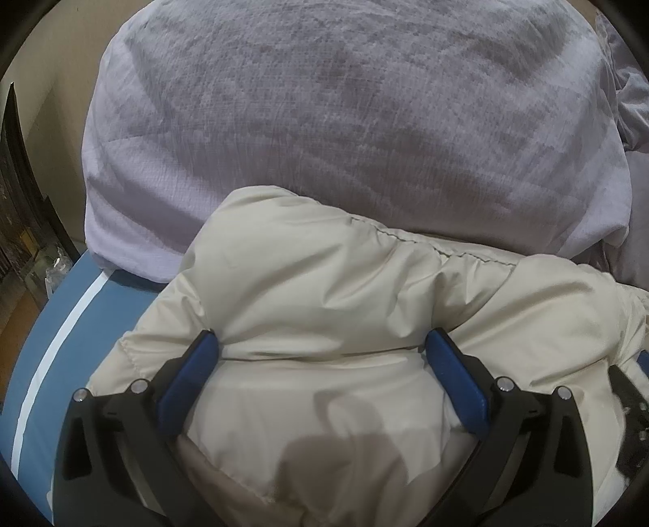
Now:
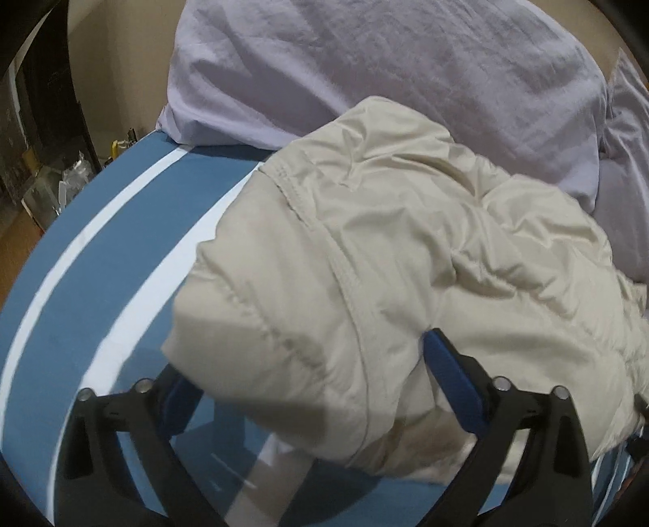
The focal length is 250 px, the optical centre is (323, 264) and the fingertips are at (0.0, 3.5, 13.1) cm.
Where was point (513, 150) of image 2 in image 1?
[504, 200]
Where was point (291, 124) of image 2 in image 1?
[178, 239]
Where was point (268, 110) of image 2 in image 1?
[155, 226]
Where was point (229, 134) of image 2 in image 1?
[122, 266]
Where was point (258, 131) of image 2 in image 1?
[148, 257]
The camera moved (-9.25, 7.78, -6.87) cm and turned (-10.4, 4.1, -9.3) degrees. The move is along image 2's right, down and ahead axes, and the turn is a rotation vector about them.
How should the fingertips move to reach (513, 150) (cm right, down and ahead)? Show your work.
In image 1: (504, 200)
Lens distortion: too large to triangulate
Depth ≈ 17.8 cm
Right of the camera ≈ 19.3 cm
Down from the camera ≈ -11.6 cm
From the fingertips = (right, down, depth) − fingertips = (19.3, -11.6, 17.8) − (0.0, 3.5, 13.1) = (19.3, -15.1, 4.7) cm
Between the fingers? no
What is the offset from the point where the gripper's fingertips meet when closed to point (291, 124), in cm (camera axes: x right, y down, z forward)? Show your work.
In image 1: (178, 239)
Lens distortion: too large to triangulate
Depth ≈ 22.7 cm
Right of the camera ≈ -3.3 cm
Down from the camera ≈ -14.5 cm
From the fingertips = (right, down, depth) − fingertips = (-3.3, -14.5, 22.7) − (0.0, 3.5, 13.1) = (-3.3, -18.0, 9.6) cm
Between the fingers? no
